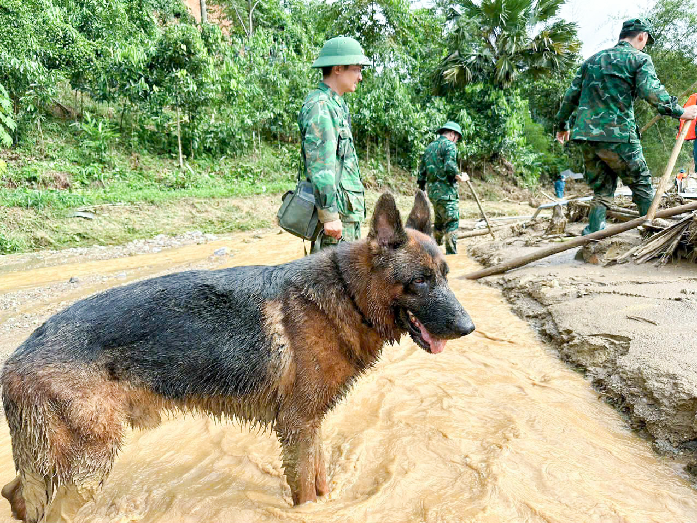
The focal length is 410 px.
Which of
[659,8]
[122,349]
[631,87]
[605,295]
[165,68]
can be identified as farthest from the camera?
[659,8]

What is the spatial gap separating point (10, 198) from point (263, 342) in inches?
465

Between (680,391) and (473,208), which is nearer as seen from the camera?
(680,391)

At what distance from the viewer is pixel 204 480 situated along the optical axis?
2.76m

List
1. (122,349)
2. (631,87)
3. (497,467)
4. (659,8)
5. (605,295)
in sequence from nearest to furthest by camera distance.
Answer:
(122,349), (497,467), (605,295), (631,87), (659,8)

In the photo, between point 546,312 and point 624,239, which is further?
point 624,239

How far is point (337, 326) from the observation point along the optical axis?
2.34 metres

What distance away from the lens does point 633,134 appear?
5342 millimetres

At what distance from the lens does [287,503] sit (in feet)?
8.16

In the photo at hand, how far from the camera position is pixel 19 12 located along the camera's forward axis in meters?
13.1

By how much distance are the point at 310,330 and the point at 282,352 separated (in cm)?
19

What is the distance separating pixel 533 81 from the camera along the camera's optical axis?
2217cm

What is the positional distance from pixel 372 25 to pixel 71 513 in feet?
75.0

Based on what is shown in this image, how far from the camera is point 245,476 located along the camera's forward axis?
110 inches

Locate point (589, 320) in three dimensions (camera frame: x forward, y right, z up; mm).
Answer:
(4010, 2335, -575)

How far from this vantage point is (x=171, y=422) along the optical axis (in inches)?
134

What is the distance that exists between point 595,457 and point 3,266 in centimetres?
1050

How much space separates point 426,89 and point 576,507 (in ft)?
76.0

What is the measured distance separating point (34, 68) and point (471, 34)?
58.5ft

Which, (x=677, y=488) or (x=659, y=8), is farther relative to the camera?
(x=659, y=8)

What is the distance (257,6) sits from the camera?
26974 mm

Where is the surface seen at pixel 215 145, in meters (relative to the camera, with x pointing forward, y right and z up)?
(18.44, -5.94, 5.15)

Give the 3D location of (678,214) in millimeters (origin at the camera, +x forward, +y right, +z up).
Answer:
(5447, 4343, 614)
